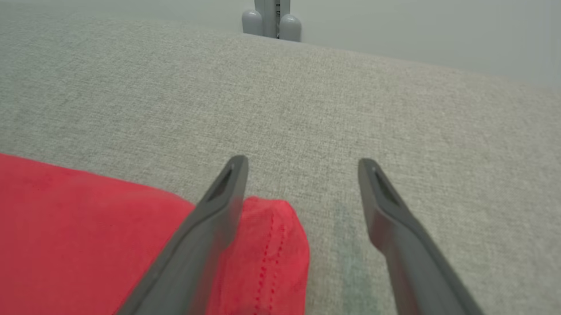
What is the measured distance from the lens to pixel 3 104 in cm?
16.7

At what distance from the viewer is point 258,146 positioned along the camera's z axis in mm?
151

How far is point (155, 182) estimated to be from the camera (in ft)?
0.45

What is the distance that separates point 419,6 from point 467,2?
69 mm

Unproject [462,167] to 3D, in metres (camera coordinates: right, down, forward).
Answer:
(0.100, 0.006, 0.145)

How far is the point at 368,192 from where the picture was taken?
3.58 inches

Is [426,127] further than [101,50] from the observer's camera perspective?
No

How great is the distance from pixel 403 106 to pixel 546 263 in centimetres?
11.1

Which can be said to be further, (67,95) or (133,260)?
(67,95)

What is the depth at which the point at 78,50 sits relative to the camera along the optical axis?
0.675 feet

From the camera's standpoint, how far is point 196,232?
74mm

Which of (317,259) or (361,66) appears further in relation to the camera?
(361,66)

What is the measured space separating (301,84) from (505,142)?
0.13 meters

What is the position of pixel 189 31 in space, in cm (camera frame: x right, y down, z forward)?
(-7.3, -10.2, 22.9)

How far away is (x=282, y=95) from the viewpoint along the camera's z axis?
0.18 meters

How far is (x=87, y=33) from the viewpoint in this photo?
22.2 centimetres

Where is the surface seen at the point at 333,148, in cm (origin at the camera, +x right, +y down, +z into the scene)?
(2.9, -0.5, 15.1)

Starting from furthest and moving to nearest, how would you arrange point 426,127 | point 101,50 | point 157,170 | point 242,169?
1. point 101,50
2. point 426,127
3. point 157,170
4. point 242,169

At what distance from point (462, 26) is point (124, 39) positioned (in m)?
0.46

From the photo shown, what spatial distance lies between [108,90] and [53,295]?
118 mm

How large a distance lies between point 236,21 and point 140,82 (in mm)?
393

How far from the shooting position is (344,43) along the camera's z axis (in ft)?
1.63

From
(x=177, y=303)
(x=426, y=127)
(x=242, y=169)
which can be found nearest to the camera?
(x=177, y=303)
